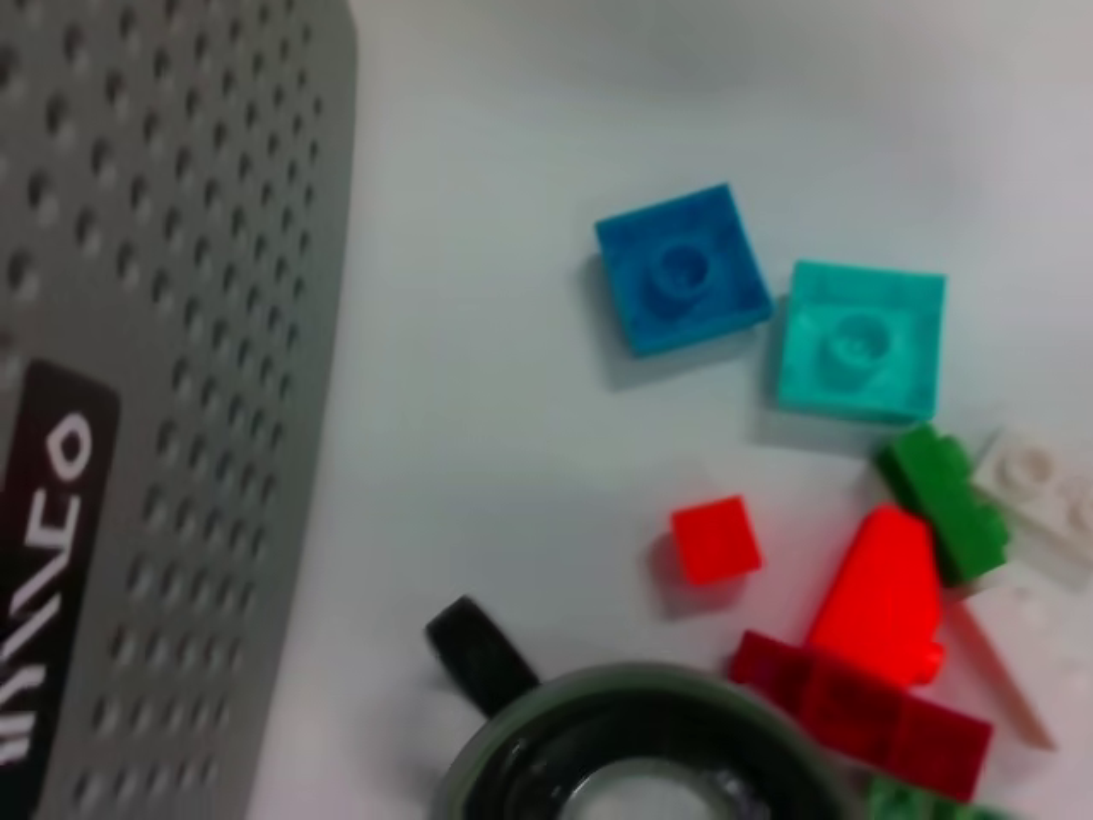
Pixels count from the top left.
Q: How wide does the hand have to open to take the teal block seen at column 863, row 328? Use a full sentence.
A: In reality, the teal block seen at column 863, row 328 is 3.1 centimetres wide.
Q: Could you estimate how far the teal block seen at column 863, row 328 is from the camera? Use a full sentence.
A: The distance between the lens and the teal block seen at column 863, row 328 is 22.4 centimetres.
